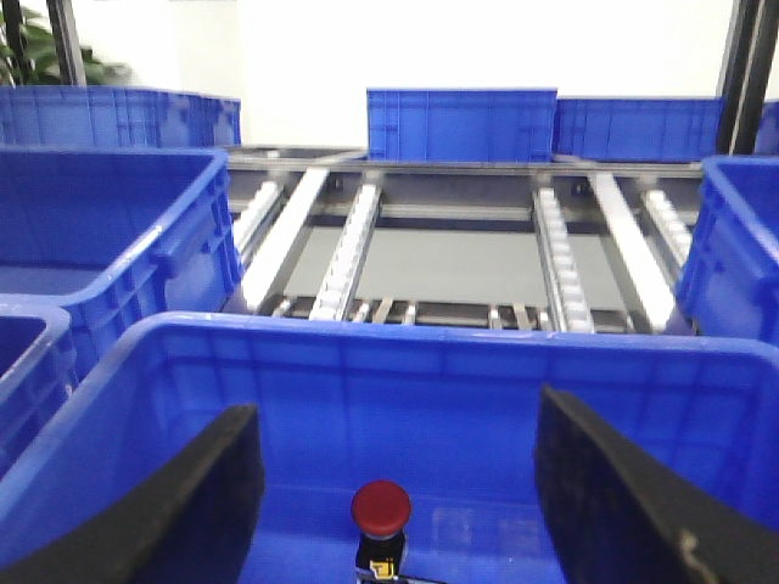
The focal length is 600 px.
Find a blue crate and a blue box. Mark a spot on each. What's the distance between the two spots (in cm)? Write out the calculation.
Blue crate: at (440, 127), depth ≈ 139.5 cm
Blue box: at (117, 236), depth ≈ 77.3 cm
Offset across the image ≈ 55.6 cm
Depth offset = 139.5 − 77.3 = 62.2 cm
Distance = √(offset across the image² + depth offset²) = √(55.6² + 62.2²) = 83.4 cm
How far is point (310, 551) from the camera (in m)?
0.446
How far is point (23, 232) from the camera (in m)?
0.786
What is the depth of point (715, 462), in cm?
42.3
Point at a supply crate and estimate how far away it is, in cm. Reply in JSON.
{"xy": [37, 343], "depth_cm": 40.0}
